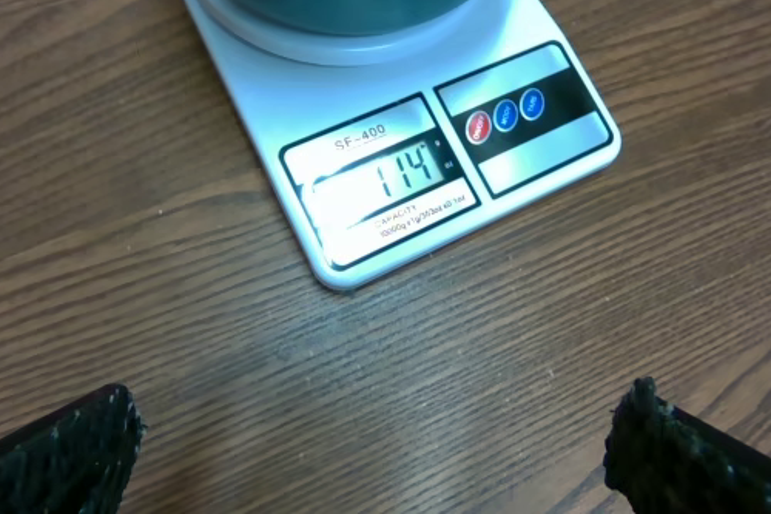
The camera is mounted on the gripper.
The overall length of the display at pixel (360, 190) works out to 5.5 centimeters.
The camera depth at the scale is 21.2 centimeters.
Measured across, the display at pixel (360, 190) comes to 2.1 centimeters.
